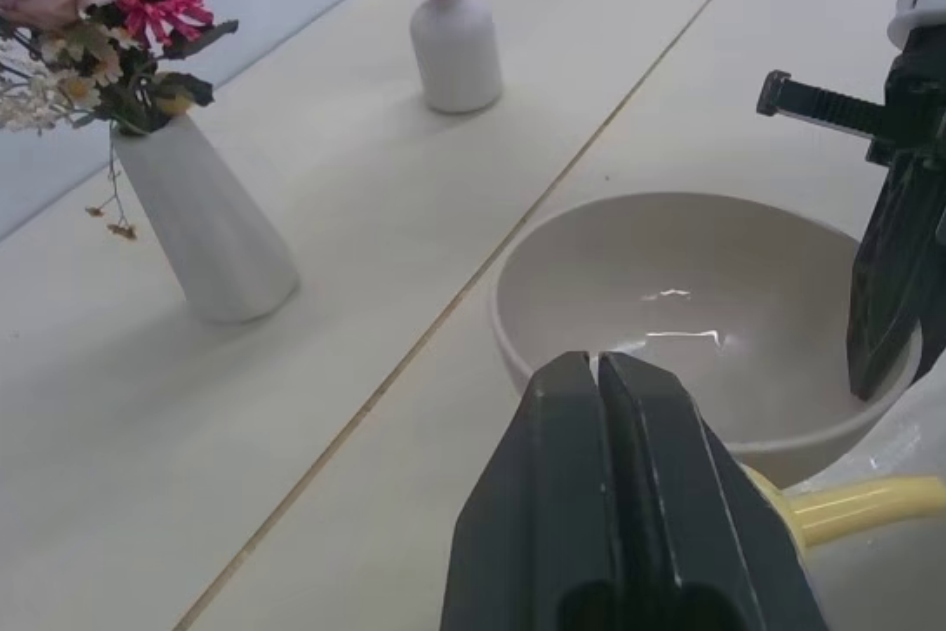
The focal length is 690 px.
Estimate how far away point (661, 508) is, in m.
0.062
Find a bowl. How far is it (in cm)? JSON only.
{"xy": [724, 289], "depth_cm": 26.1}
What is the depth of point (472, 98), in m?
0.526
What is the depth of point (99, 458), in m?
0.371
